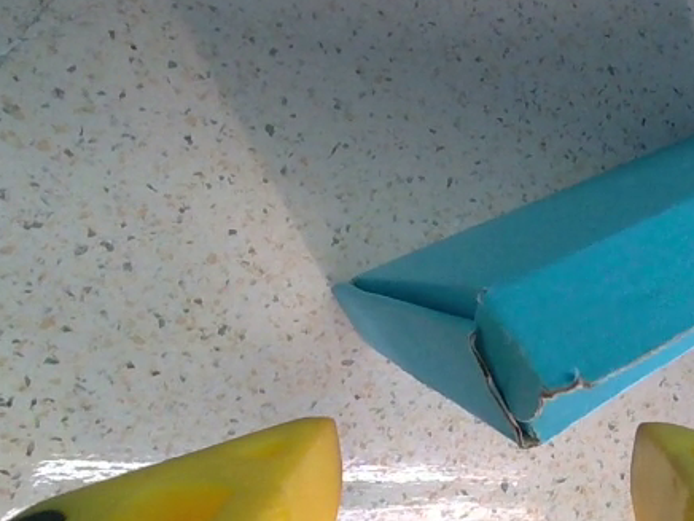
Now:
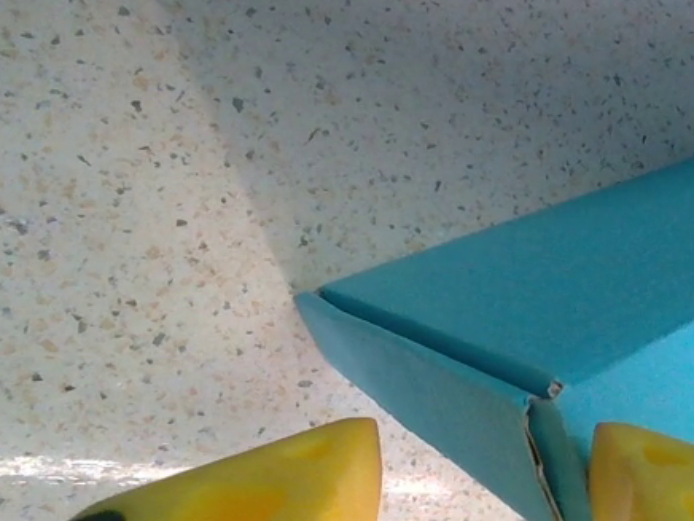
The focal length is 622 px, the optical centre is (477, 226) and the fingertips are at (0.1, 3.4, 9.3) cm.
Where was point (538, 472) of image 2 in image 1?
[488, 382]
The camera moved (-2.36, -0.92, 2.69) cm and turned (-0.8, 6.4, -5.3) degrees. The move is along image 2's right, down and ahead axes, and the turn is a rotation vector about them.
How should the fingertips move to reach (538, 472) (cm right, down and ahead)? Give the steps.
In image 1: (488, 382)
Lens distortion: small
Without the rotation = (488, 382) rotated by (0.8, -6.4, 5.3) degrees = (404, 371)
Disparity in x = 404 - 538 = -134 px
Pixels from centre = 404 - 477 = -73 px
Depth = (focal length × move right - pixels from centre × move ahead) / disparity = (622 × (-2.36) - (-73) × 2.69) / (-134) = (-1467.92 - (-196.37)) / (-134) = -1271.55 / (-134) = 9.5 cm
Right of the camera = (x - centre x) × depth / focal length = (538 - 477) × 9.5 / 622 = 0.9 cm
Down from the camera = (y - centre y) × depth / focal length = (472 - 226) × 9.5 / 622 = 3.8 cm
Offset = (right, down, depth) - fingertips = (0.9, 3.8, 9.5) - (0.1, 3.4, 9.3) = (0.8, 0.4, 0.2) cm
Would closing now pinch that exact spot? yes
